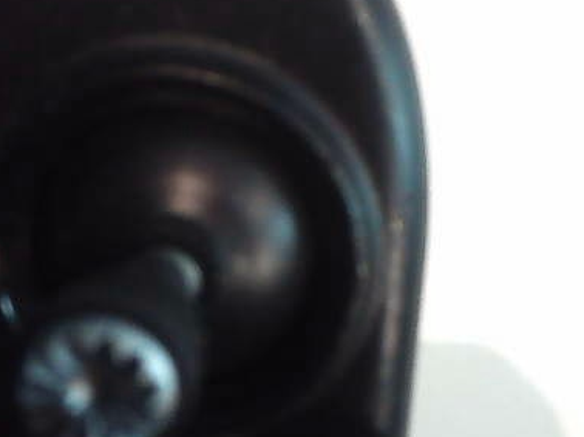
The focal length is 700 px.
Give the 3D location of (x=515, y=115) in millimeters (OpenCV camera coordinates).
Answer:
(32, -15, 100)

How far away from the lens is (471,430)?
117 mm

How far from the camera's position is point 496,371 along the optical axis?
4.45 inches

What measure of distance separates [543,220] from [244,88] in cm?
6.6

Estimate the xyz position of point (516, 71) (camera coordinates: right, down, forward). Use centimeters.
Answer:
(3.1, -2.0, 9.8)

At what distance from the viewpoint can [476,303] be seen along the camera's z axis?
109mm

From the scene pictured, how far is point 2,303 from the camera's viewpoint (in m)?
0.061

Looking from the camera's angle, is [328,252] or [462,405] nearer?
[328,252]

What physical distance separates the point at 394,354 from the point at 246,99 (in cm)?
2.4

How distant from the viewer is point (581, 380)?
4.45 inches

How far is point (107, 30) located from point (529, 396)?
90 mm

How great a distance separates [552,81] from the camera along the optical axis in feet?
0.323

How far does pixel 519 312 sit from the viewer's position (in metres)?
0.110

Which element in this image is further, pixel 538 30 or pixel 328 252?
pixel 538 30

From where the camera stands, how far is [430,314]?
0.110m

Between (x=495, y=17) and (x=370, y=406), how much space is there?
0.197 feet

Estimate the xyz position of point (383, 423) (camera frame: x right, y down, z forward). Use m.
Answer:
(0.008, 0.018, 0.061)

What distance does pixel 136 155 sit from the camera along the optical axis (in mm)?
58

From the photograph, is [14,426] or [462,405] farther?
[462,405]
